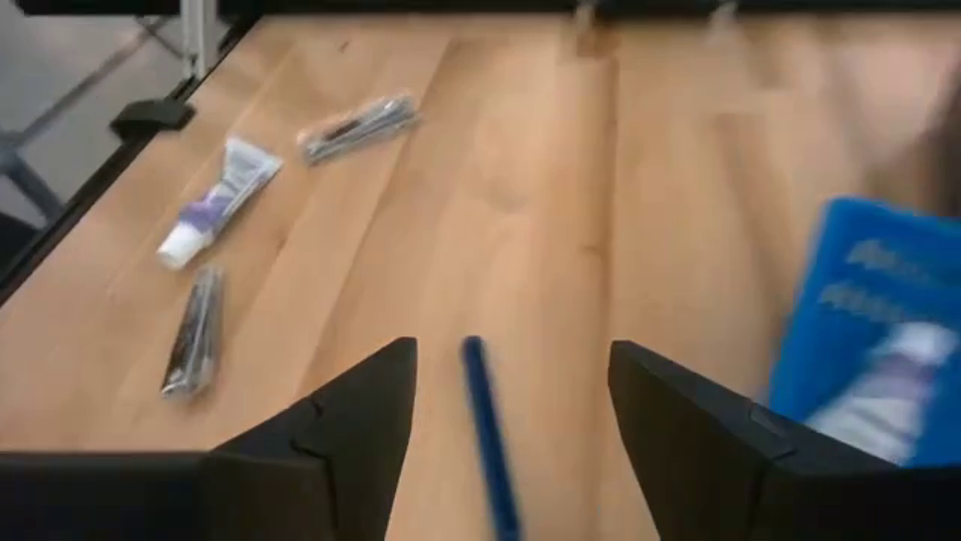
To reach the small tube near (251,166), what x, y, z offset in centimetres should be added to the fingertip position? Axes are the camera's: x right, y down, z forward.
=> (-15.3, -8.7, 19.9)
